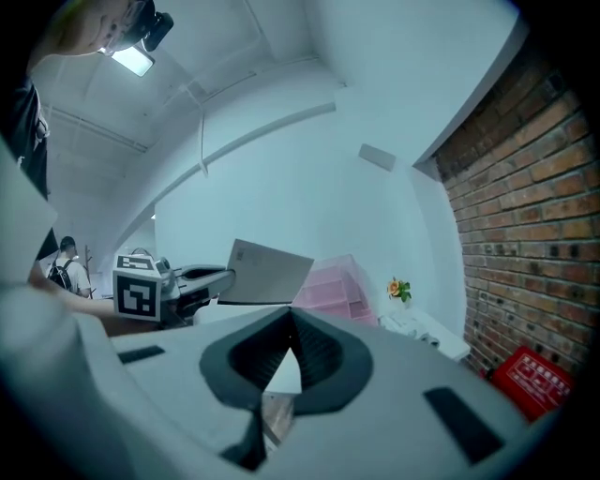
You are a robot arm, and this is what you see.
The depth at the flat grey sheet seen at (269, 272) is 28.2 centimeters.
distance from the surface at (316, 256) to the flat grey sheet seen at (269, 272) is roughly 57.8 centimeters
The surface at (203, 310) lies at a distance from the surface at (267, 314) of about 137.6 centimeters.
In this image, the depth of the surface at (267, 314) is roughly 9.4 centimeters.
Relative to the camera, the surface at (377, 299) sits at a depth of 73.6 centimeters.
